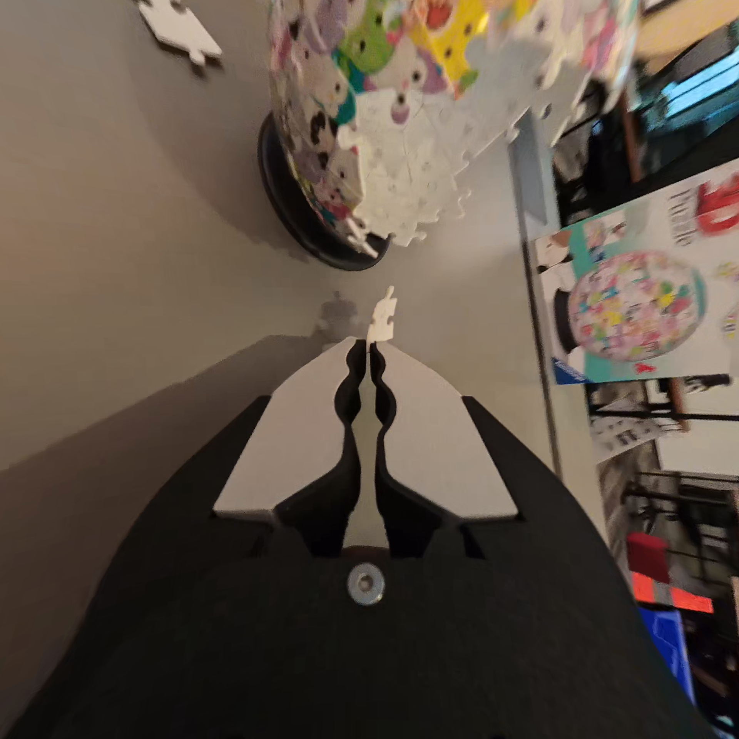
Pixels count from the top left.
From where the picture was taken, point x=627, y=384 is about 4164mm away.
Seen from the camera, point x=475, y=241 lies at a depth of 294mm.
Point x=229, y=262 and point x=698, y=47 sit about 3399mm from each other.
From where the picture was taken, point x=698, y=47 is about 1935mm away.
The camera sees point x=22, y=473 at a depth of 87mm.
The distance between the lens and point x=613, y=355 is 358mm.
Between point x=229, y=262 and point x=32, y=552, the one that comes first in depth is point x=32, y=552.
